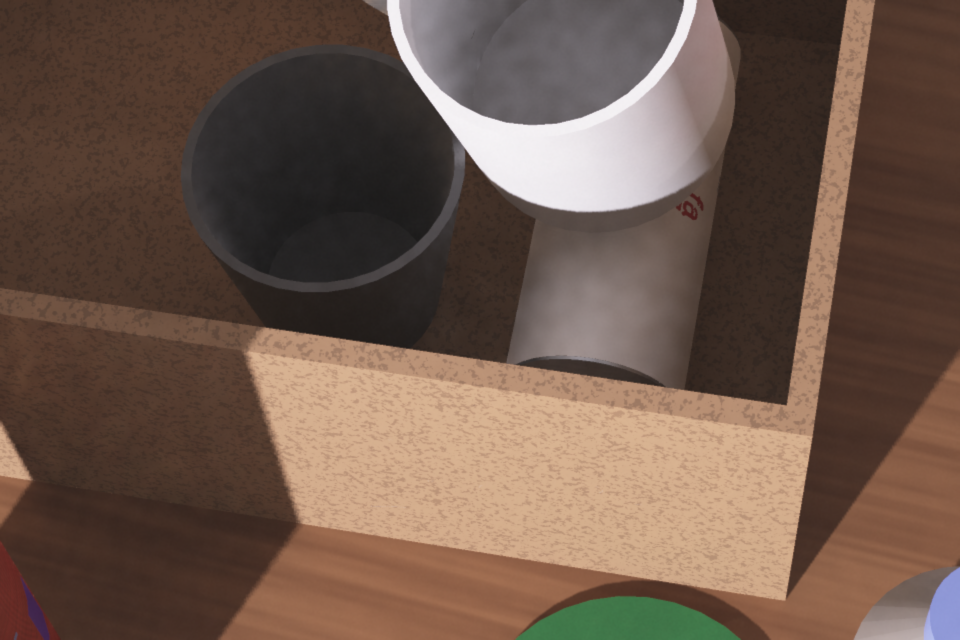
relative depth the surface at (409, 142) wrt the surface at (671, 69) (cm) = 13
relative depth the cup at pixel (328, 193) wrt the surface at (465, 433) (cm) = 12
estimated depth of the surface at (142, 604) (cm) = 74
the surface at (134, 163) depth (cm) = 81
